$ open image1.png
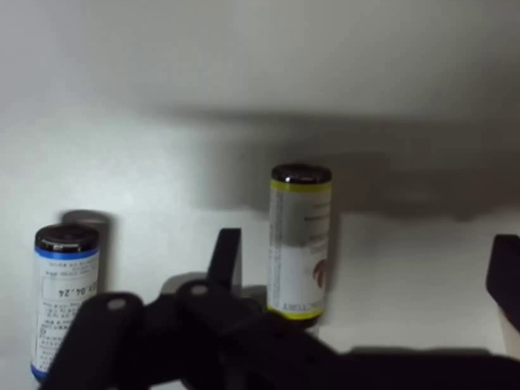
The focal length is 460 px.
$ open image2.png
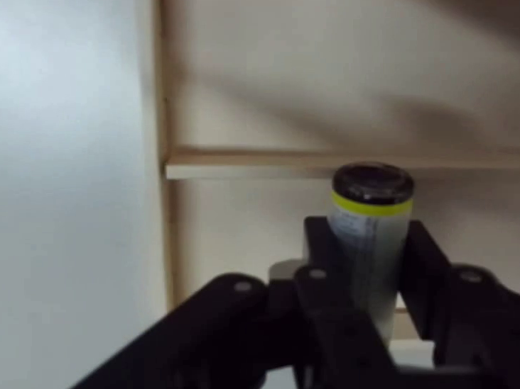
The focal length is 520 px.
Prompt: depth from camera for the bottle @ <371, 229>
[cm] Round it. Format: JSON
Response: {"estimate_cm": 15}

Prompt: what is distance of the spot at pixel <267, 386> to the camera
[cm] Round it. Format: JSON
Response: {"estimate_cm": 29}

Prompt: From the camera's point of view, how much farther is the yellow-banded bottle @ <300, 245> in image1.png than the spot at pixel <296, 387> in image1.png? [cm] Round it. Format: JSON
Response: {"estimate_cm": 9}

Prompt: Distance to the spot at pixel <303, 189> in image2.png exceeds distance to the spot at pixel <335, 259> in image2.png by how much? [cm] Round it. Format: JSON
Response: {"estimate_cm": 11}

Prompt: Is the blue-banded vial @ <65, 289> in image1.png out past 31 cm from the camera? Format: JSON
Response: {"estimate": false}

